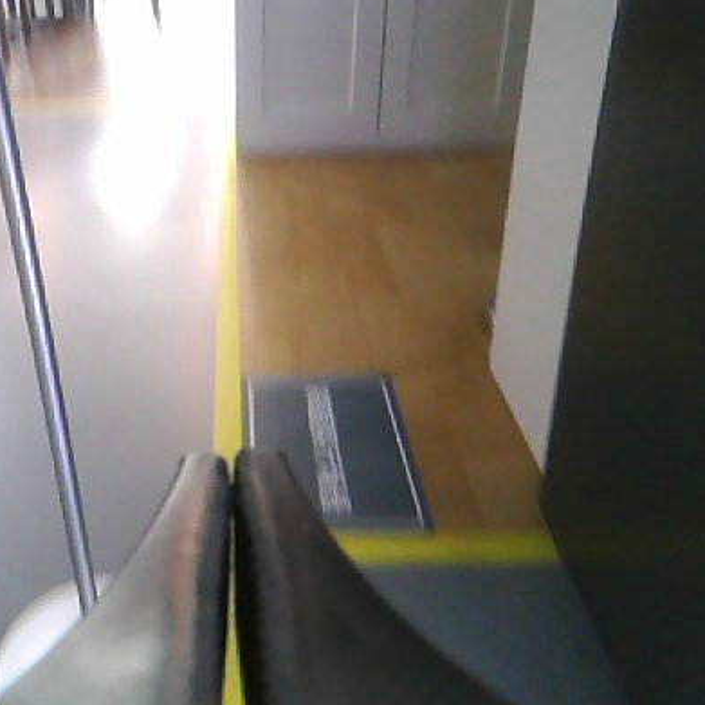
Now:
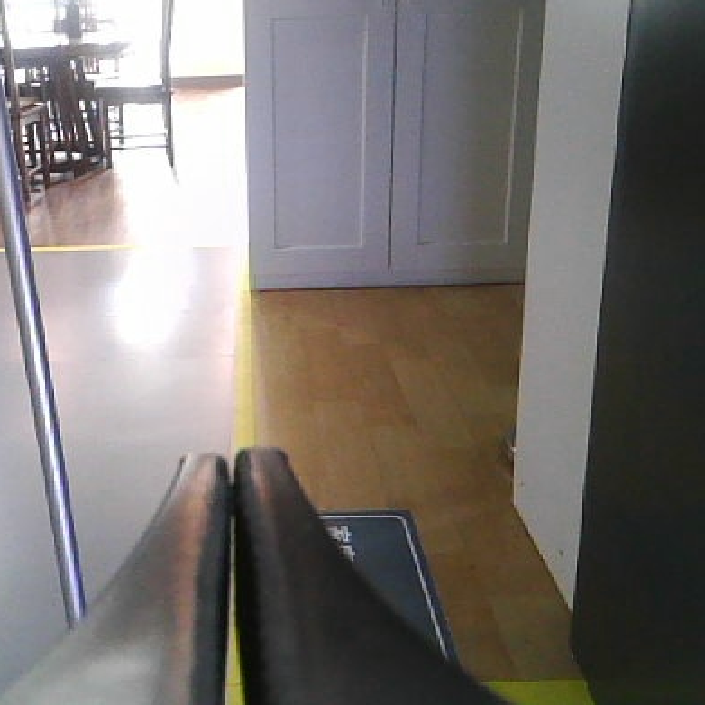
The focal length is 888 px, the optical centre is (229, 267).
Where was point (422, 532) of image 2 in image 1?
[401, 397]
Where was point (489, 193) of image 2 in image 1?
[484, 59]
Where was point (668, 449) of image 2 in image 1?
[646, 312]
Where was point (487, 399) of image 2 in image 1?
[470, 266]
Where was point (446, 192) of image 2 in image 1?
[440, 57]
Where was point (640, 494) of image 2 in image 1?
[616, 355]
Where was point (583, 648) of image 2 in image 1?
[549, 498]
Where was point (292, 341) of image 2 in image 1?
[279, 208]
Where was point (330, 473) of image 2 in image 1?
[313, 336]
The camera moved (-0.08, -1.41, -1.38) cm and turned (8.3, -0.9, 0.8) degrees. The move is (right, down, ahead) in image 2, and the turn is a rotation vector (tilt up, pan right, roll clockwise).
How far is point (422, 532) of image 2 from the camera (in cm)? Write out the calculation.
Match in image 1: (401, 397)
Lens distortion: small
With the camera's turn undone = (401, 397) rotated by (-8.3, 0.9, -0.8) degrees = (424, 530)
Parallax in x = 424 - 422 = 2 px, too small to triangulate
Depth ≈ 170.5 cm
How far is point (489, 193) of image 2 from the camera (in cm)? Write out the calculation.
Match in image 1: (484, 59)
Lens distortion: small
With the camera's turn undone = (484, 59) rotated by (-8.3, 0.9, -0.8) degrees = (491, 187)
Parallax in y = 187 - 193 = -6 px, too small to triangulate
Depth ≈ 291.7 cm
